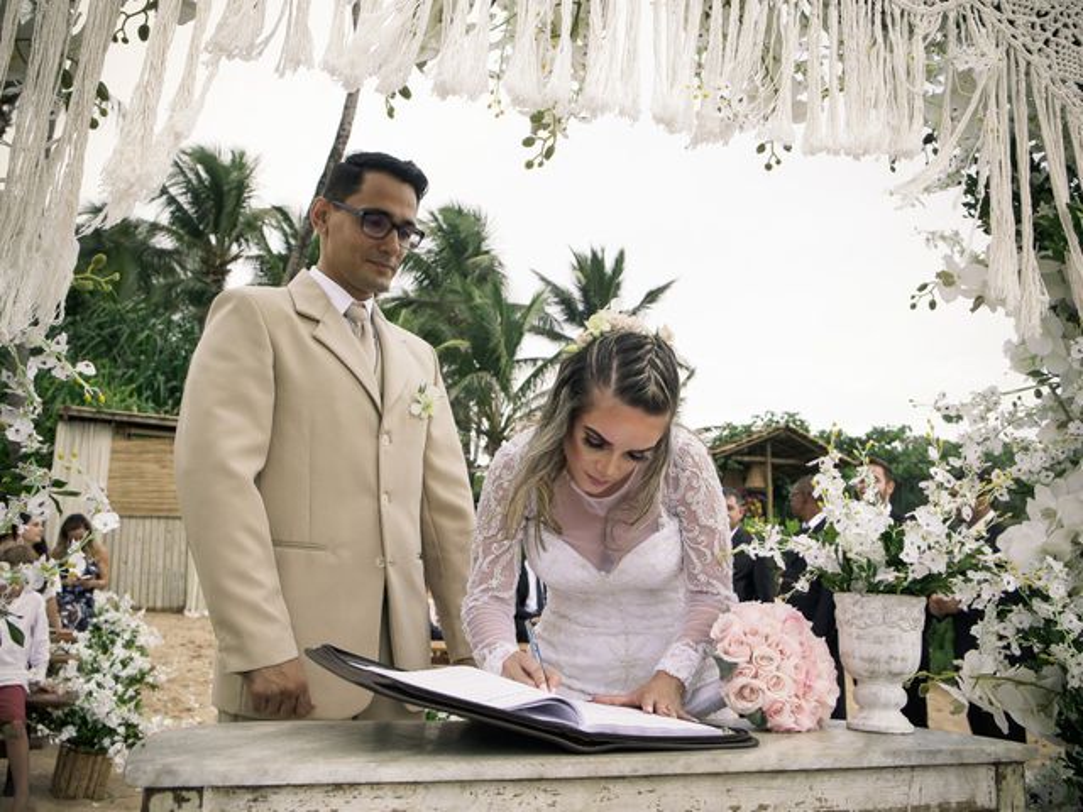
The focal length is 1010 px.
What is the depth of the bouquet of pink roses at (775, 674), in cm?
193.3
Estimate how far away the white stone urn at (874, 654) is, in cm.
200.4
